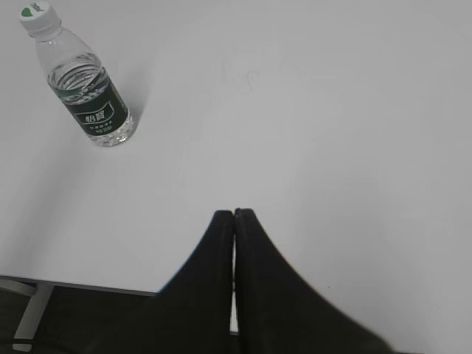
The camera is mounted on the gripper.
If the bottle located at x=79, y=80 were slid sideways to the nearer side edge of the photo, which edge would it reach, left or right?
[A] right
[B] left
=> B
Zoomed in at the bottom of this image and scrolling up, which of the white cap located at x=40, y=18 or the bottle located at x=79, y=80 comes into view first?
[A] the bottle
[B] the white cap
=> A
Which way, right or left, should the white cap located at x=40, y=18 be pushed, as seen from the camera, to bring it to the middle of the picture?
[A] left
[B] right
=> B
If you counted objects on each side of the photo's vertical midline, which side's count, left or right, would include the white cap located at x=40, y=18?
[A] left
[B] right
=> A
